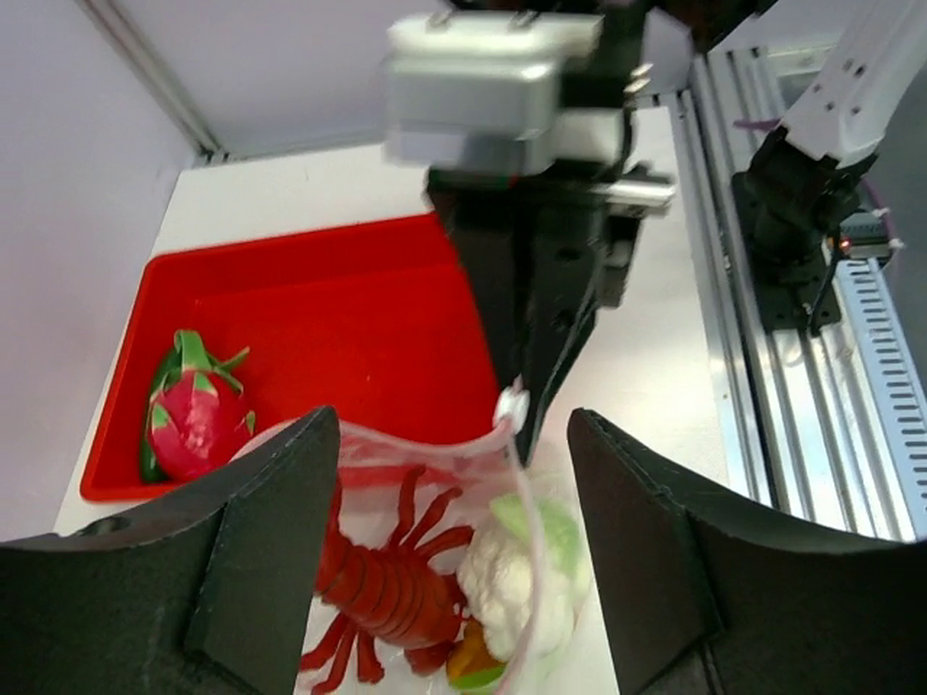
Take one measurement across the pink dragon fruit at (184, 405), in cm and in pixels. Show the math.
Actual size ≈ 9.6 cm
Edges: (148, 424), (236, 380)
Size in pixels = sqrt((236 - 148)^2 + (424 - 380)^2) = 98 px
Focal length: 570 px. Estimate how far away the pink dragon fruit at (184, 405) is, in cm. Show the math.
Depth = focal length * actual size / size in pixels = 570 * 9.6 / 98 = 55.8 cm
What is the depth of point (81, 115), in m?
0.674
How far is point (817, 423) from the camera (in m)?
0.498
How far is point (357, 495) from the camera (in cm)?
56.0
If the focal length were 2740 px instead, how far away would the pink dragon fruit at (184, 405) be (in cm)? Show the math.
Depth = focal length * actual size / size in pixels = 2740 * 9.6 / 98 = 268.4 cm
